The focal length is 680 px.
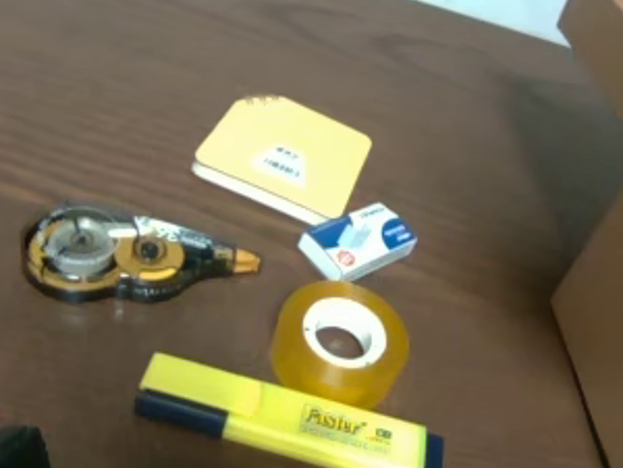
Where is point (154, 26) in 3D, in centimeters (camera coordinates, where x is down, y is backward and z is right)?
(-13.7, -44.9, -10.2)

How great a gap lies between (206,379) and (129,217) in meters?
0.09

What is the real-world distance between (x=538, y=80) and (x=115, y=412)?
1.416 ft

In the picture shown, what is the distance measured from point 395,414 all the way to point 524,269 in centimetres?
13.2

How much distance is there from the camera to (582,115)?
51.4 centimetres

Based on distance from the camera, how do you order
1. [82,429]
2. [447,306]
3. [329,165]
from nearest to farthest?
[82,429], [447,306], [329,165]

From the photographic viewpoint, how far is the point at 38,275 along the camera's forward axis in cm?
27.7

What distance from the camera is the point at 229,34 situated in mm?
465

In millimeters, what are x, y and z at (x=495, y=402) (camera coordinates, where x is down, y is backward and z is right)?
(74, -294, 82)

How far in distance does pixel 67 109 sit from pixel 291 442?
0.726ft

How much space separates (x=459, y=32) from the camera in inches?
22.37

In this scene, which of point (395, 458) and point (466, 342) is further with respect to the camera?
point (466, 342)

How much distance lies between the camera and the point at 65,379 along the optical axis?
254mm

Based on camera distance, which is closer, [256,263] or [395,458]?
[395,458]

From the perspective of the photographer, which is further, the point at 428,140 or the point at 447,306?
the point at 428,140

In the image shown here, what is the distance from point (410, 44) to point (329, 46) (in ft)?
0.25

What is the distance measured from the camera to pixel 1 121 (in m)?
0.35

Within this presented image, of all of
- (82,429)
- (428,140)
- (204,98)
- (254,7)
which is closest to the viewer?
(82,429)

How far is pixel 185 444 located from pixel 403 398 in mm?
92

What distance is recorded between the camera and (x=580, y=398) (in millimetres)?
308

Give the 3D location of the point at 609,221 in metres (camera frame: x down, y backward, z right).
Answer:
(-0.006, -0.305, 0.139)

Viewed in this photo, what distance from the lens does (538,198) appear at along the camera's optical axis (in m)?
0.42

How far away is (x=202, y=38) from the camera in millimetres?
451
